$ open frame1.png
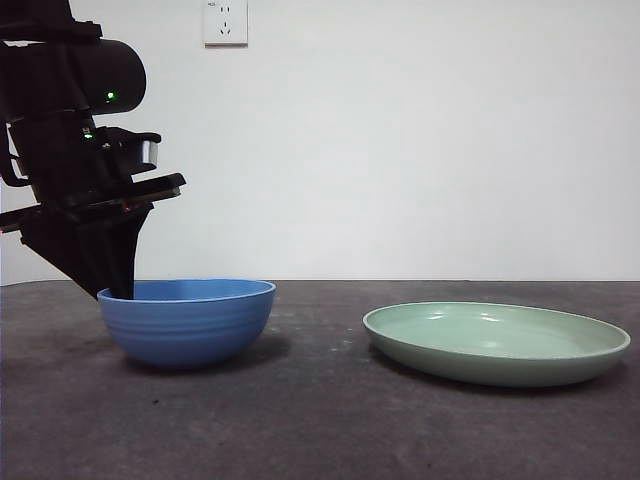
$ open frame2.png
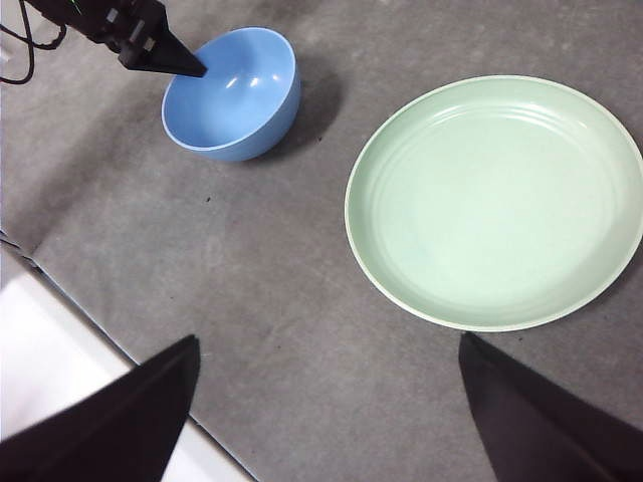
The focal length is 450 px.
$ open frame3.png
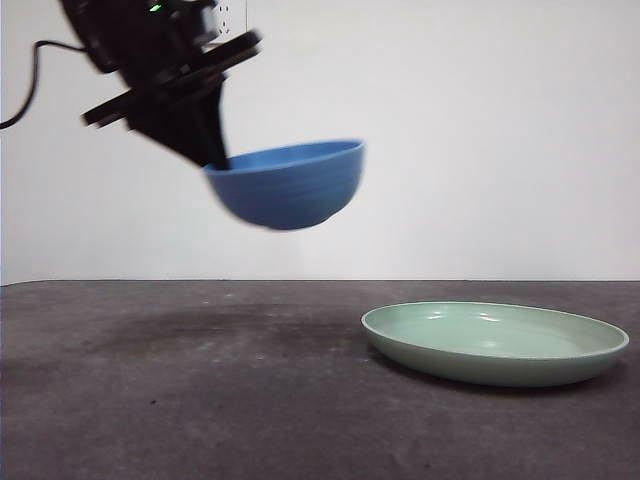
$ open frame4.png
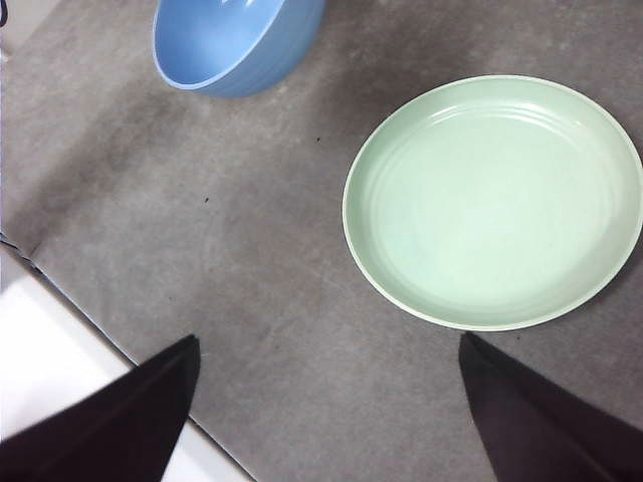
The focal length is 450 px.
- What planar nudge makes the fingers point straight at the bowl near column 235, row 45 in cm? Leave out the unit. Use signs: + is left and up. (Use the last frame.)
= (+8.7, +8.7)
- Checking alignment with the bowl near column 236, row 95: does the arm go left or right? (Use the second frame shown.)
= left
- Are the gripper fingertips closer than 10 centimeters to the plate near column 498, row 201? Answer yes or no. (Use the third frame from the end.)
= no
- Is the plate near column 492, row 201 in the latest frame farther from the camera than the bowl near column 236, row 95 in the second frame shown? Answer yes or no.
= no
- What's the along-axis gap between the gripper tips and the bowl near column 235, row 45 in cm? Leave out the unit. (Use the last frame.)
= 35.6
